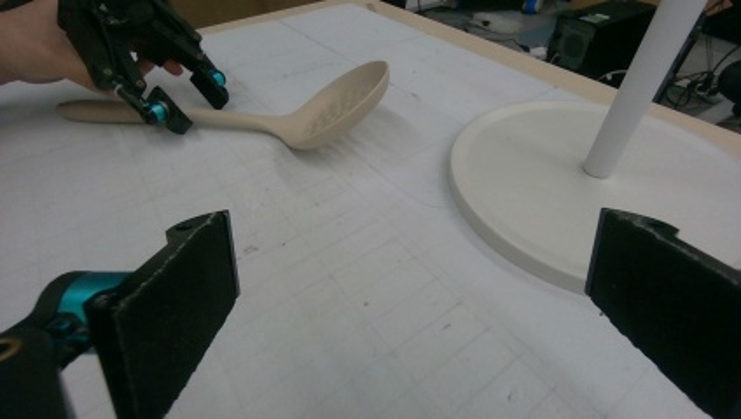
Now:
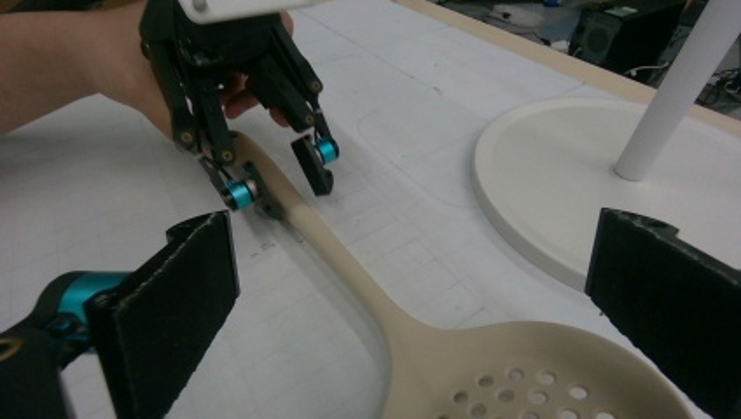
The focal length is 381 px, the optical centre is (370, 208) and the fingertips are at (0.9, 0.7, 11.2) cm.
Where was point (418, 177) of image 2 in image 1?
[397, 179]
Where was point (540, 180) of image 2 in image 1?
[514, 180]
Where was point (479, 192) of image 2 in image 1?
[456, 193]
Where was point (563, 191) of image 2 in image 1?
[536, 190]
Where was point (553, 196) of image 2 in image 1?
[526, 195]
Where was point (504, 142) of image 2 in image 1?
[479, 143]
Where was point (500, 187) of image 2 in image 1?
[475, 187]
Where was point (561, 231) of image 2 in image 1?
[536, 228]
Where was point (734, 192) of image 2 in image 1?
[694, 188]
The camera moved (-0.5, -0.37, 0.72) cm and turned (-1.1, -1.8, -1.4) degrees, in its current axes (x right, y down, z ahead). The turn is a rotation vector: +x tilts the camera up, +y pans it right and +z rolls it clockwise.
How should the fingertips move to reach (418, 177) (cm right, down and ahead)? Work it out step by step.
Match in image 1: (397, 179)
Lens distortion: small
Without the rotation = (397, 179) rotated by (1.1, 1.8, 1.4) degrees = (410, 172)
Parallax in x = 410 - 418 = -8 px, too small to triangulate
Estimated depth ≈ 27.8 cm
Right of the camera = (x - centre x) × depth / focal length = (418 - 370) × 27.8 / 381 = 3.5 cm
Down from the camera = (y - centre y) × depth / focal length = (177 - 208) × 27.8 / 381 = -2.3 cm
Offset = (right, down, depth) - fingertips = (3.5, -2.3, 27.8) - (0.9, 0.7, 11.2) = (2.6, -3.0, 16.6) cm
Between the fingers? no
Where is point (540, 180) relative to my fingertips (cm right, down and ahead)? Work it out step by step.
Match in image 1: (514, 180)
Lens distortion: small, but the shift is too small to rely on once the turn is undone
Estimated depth ≈ 25.3 cm
Right of the camera = (x - centre x) × depth / focal length = (540 - 370) × 25.3 / 381 = 11.3 cm
Down from the camera = (y - centre y) × depth / focal length = (180 - 208) × 25.3 / 381 = -1.9 cm
Offset = (right, down, depth) - fingertips = (11.3, -1.9, 25.3) - (0.9, 0.7, 11.2) = (10.4, -2.6, 14.1) cm
Between the fingers? no
